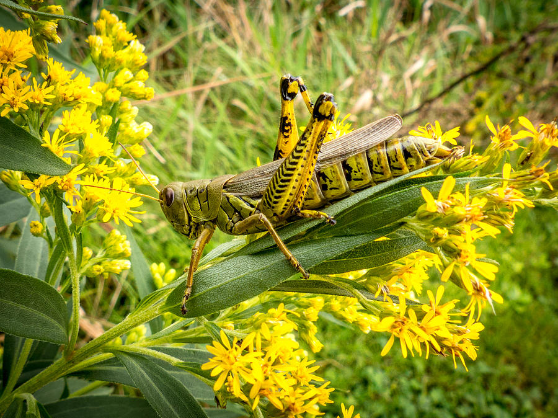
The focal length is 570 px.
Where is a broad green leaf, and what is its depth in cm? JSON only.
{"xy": [256, 273], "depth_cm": 7.0}
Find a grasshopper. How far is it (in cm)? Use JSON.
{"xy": [295, 176], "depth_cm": 8.3}
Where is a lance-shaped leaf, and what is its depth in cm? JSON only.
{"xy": [180, 374], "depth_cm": 8.9}
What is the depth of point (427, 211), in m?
0.07
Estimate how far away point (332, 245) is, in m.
0.07
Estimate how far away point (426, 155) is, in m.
0.08
